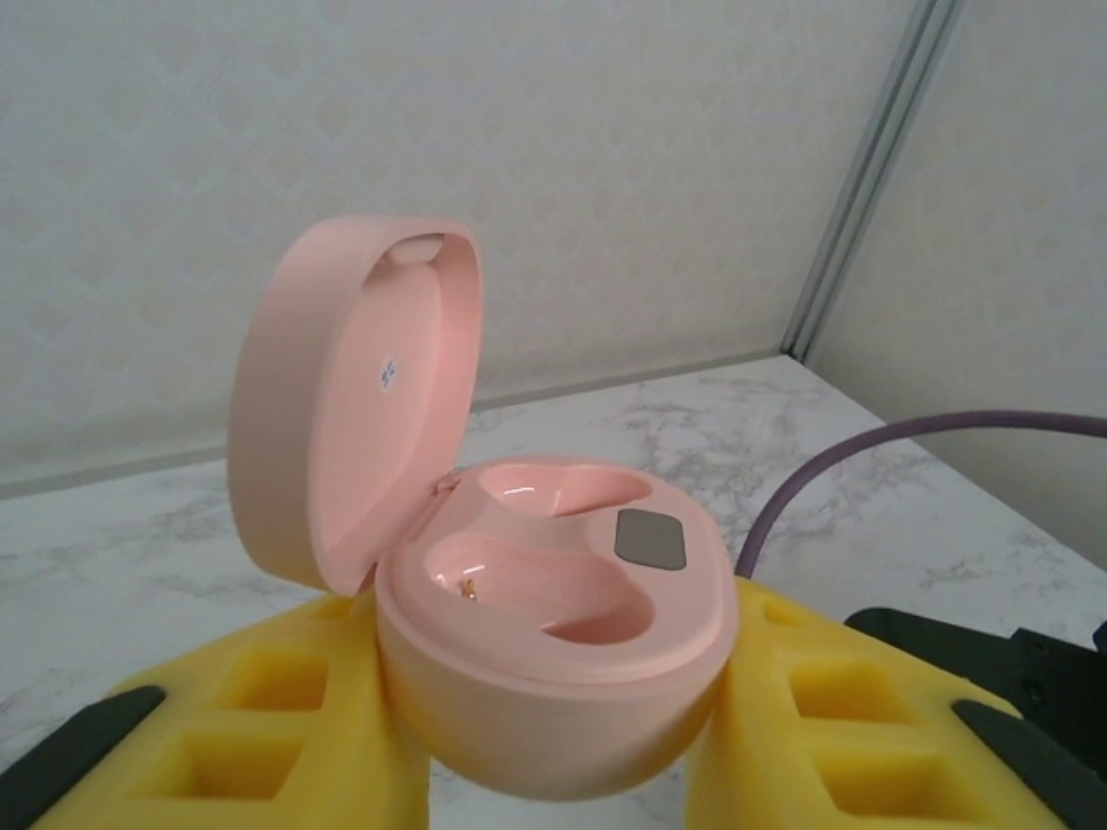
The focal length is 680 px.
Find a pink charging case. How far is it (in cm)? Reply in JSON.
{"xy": [559, 606], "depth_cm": 8.3}
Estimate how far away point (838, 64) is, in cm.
70.1
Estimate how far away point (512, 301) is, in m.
0.662
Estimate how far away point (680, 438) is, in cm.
69.3
